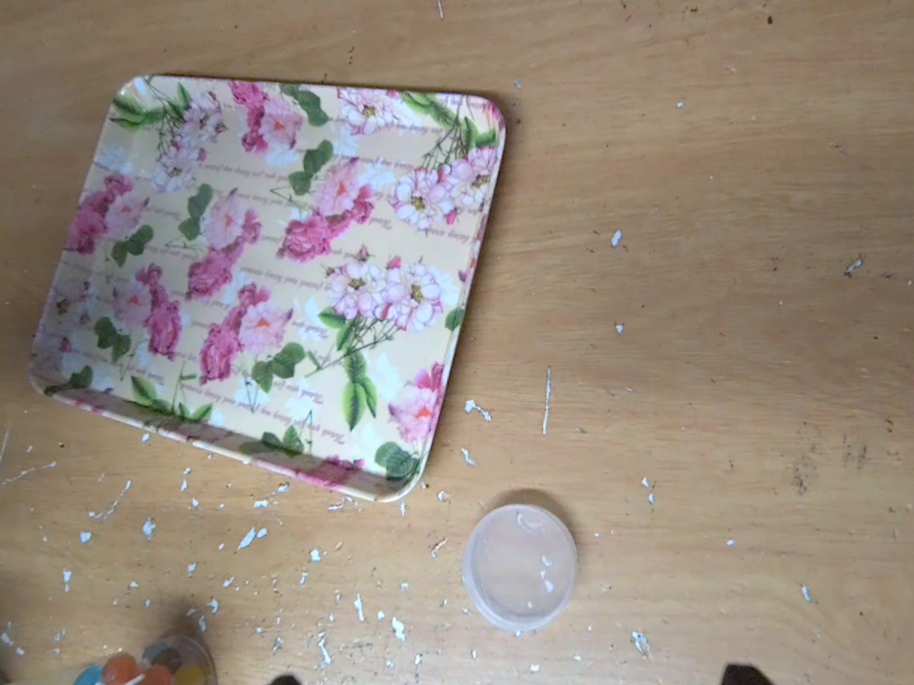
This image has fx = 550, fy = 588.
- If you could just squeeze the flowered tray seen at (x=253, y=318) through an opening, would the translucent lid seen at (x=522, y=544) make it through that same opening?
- Yes
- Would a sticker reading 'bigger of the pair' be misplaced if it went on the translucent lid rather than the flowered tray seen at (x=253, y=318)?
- Yes
